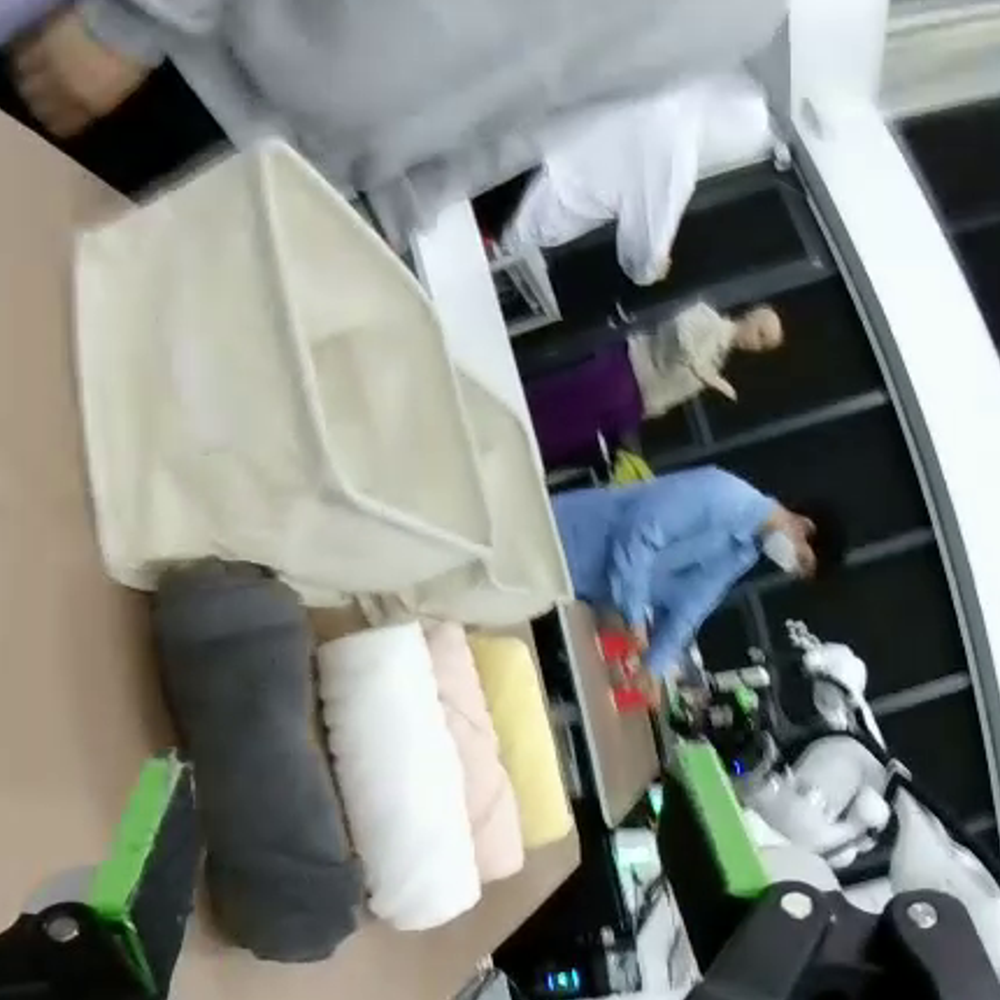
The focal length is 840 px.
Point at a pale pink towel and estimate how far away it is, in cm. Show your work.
Pixel: (489, 791)
Edge pixels: (450, 623), (506, 875)
Apparent size = √((506 - 450)² + (875 - 623)²) = 258 px
Physical size ≈ 21.5 cm
Distance = focal length · physical size / apparent size = 840 · 21.5 / 258 = 70.0 cm
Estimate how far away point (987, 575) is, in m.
3.506
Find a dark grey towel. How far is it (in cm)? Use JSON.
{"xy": [236, 643], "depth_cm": 40.3}
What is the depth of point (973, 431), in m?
3.612
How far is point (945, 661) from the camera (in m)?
3.720
